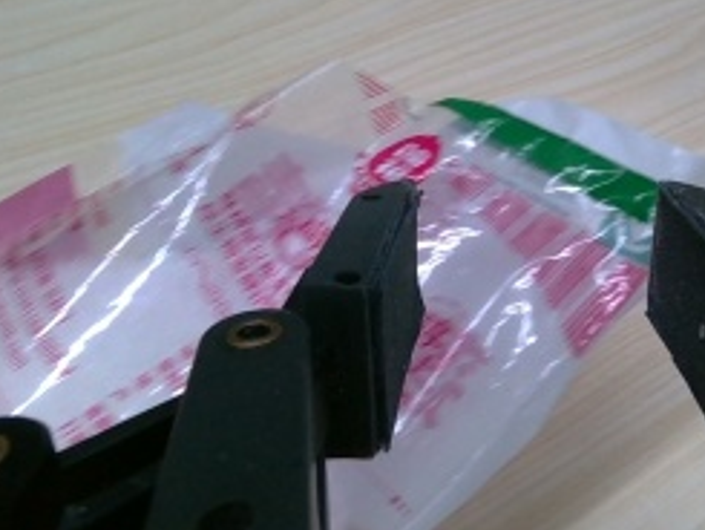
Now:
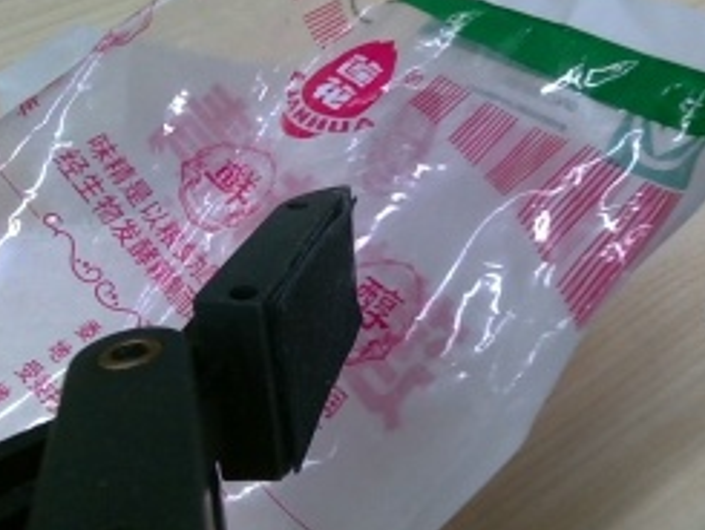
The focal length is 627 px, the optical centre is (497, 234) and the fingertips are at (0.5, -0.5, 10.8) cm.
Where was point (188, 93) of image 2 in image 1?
[284, 164]
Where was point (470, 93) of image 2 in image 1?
[496, 181]
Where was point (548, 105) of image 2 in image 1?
[554, 197]
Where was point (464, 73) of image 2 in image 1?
[492, 165]
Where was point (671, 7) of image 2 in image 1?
[649, 137]
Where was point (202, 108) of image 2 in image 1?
[294, 176]
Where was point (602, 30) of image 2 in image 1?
[597, 147]
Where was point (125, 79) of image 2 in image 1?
[238, 152]
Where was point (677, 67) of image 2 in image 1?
[648, 180]
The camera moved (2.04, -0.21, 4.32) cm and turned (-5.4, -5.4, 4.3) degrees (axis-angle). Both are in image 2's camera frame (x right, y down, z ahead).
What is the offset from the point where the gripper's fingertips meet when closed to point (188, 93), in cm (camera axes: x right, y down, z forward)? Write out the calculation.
Match in image 1: (284, 164)
Lens distortion: small
Corrected for the turn = (284, 164) rotated by (5.4, 5.4, -4.3) degrees = (339, 120)
Disparity in x = 339 - 188 = 151 px
Pixels from centre = 339 - 497 = -158 px
Depth = (focal length × move right - pixels from centre × move ahead) / disparity = (627 × 2.04 - (-158) × 4.32) / 151 = (1279.08 - (-682.56)) / 151 = 1961.64 / 151 = 13.0 cm
Right of the camera = (x - centre x) × depth / focal length = (188 - 497) × 13.0 / 627 = -6.4 cm
Down from the camera = (y - centre y) × depth / focal length = (93 - 234) × 13.0 / 627 = -2.9 cm
From the fingertips = (right, down, depth) - fingertips = (-6.4, -2.9, 13.0) - (0.5, -0.5, 10.8) = (-6.9, -2.4, 2.2) cm
Would closing now pinch that exact spot? no
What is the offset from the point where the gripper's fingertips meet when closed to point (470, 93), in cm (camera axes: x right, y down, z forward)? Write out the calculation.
Match in image 1: (496, 181)
Lens distortion: small
Corrected for the turn = (496, 181) rotated by (5.4, 5.4, -4.3) degrees = (549, 118)
Disparity in x = 549 - 470 = 79 px
Pixels from centre = 549 - 497 = 52 px
Depth = (focal length × move right - pixels from centre × move ahead) / disparity = (627 × 2.04 - 52 × 4.32) / 79 = (1279.08 - 224.64) / 79 = 1054.44 / 79 = 13.3 cm
Right of the camera = (x - centre x) × depth / focal length = (470 - 497) × 13.3 / 627 = -0.6 cm
Down from the camera = (y - centre y) × depth / focal length = (93 - 234) × 13.3 / 627 = -3.0 cm
From the fingertips = (right, down, depth) - fingertips = (-0.6, -3.0, 13.3) - (0.5, -0.5, 10.8) = (-1.1, -2.5, 2.5) cm
Would closing now pinch that exact spot? no
